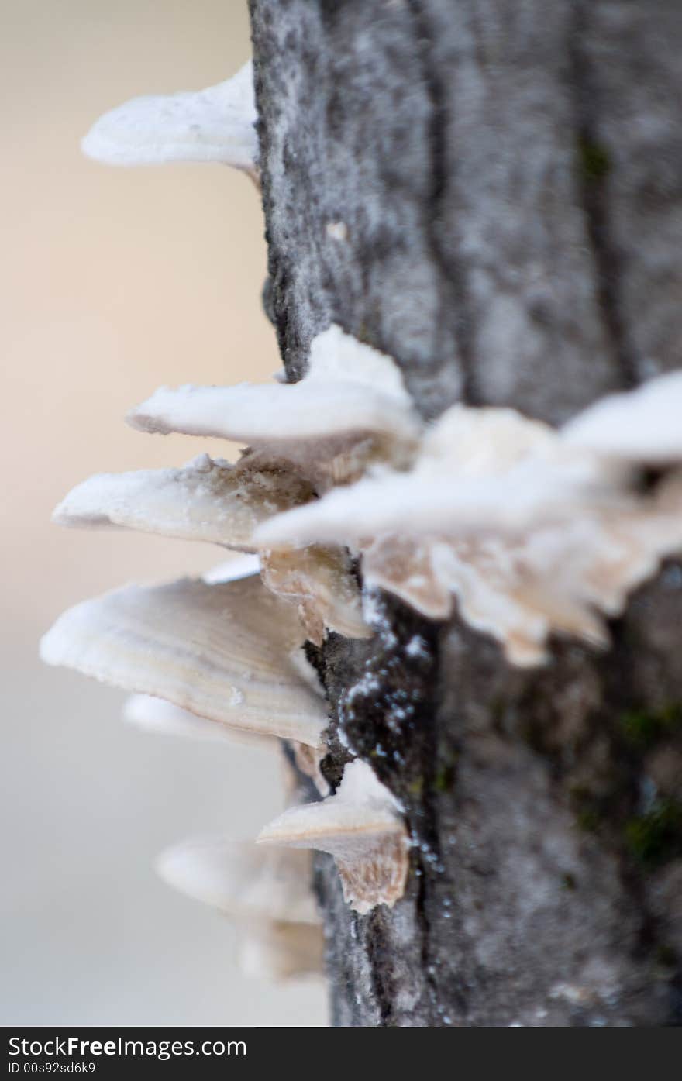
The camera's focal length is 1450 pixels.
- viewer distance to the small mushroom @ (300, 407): 17.0 centimeters.
